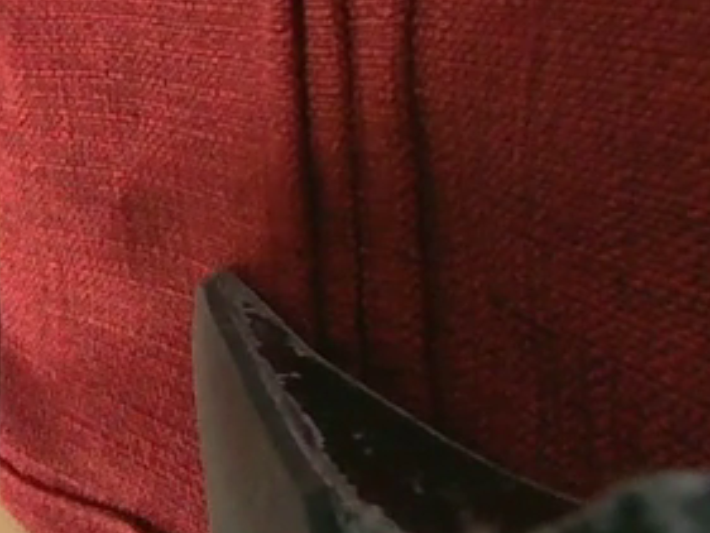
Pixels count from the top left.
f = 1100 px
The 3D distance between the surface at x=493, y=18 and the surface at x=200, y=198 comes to 4.9 cm.
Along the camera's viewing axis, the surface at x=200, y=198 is 13.6 cm out.
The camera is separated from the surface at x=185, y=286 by 14.4 cm.
